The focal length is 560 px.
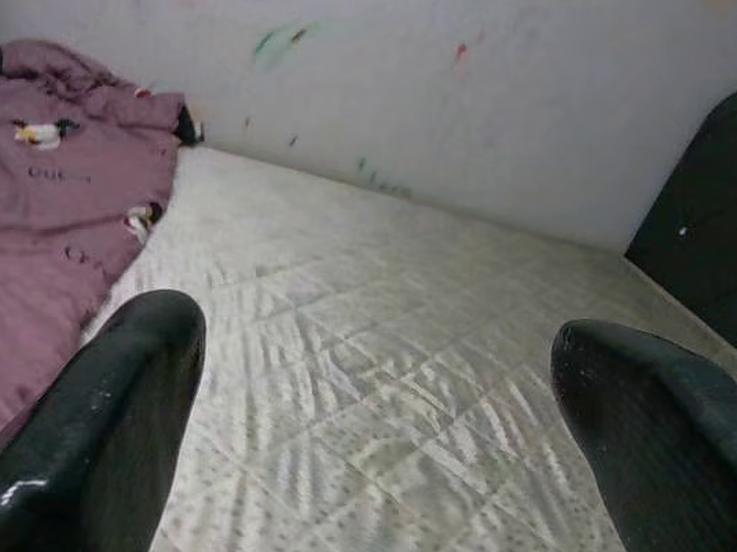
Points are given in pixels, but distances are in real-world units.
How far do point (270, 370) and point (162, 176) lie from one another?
51.4cm

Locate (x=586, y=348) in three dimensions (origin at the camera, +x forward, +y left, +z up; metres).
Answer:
(0.094, -0.036, -0.012)

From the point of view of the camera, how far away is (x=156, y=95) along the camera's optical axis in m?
1.191

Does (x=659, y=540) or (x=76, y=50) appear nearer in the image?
(x=659, y=540)

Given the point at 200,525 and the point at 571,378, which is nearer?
the point at 571,378

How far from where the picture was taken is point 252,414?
0.600 meters

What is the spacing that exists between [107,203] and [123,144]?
25.8 centimetres

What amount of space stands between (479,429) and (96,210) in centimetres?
62.8

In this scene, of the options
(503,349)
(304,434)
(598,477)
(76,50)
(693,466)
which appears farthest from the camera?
(76,50)

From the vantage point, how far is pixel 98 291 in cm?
67.5

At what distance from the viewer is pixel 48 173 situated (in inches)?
34.13

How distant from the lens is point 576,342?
0.097 metres

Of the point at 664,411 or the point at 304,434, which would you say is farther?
the point at 304,434

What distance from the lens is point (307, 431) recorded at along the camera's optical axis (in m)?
0.605

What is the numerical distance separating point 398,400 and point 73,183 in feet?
1.993

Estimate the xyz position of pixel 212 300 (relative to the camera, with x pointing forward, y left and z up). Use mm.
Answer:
(767, 217, -34)

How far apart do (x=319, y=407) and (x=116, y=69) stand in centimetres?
97.7

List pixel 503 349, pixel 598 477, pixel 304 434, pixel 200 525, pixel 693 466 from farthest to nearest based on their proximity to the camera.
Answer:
pixel 503 349 > pixel 304 434 > pixel 200 525 > pixel 598 477 > pixel 693 466

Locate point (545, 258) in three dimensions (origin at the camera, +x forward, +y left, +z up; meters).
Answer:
(1.407, -0.439, 0.041)

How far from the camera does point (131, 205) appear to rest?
0.865m

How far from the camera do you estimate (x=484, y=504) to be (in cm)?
59.8

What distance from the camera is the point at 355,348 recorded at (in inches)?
30.71

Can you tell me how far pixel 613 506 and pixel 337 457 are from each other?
20.93 inches
